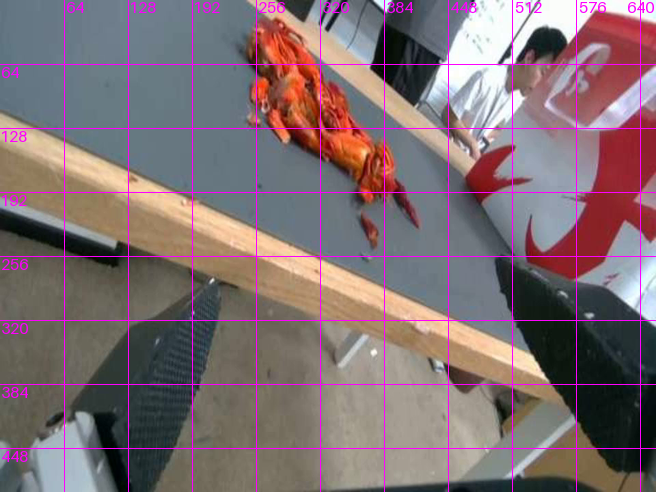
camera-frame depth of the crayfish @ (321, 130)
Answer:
28.5 centimeters
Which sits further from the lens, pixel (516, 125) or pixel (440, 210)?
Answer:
pixel (516, 125)
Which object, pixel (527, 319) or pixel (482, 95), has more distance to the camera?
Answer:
pixel (482, 95)
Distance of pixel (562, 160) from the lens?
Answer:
50.5 centimeters
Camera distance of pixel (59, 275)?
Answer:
87.5 centimeters
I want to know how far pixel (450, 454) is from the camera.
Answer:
140.8 centimeters
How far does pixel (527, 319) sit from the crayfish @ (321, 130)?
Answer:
21.4 centimeters
